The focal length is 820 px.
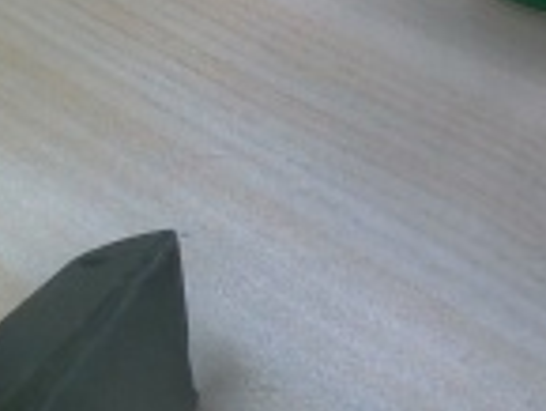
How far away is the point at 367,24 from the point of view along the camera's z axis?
13.4 cm

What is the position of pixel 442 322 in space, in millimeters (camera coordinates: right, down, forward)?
(23, 15, 106)

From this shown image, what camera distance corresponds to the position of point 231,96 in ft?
0.43

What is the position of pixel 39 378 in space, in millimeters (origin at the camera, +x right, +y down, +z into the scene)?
(-17, 13, 67)

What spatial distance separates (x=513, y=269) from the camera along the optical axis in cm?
10.8

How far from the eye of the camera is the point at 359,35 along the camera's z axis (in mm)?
133

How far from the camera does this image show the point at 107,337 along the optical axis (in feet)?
0.25

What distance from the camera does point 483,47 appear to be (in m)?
0.13

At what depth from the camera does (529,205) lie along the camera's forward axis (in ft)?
0.37

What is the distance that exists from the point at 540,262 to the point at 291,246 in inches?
1.36

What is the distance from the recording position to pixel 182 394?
10.2 cm

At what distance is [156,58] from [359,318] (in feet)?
0.18

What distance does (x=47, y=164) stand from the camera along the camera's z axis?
0.427ft

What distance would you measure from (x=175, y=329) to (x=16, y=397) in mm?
26

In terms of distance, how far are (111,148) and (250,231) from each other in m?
0.03

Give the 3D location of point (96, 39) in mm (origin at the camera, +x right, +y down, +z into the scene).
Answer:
(-27, -27, 141)
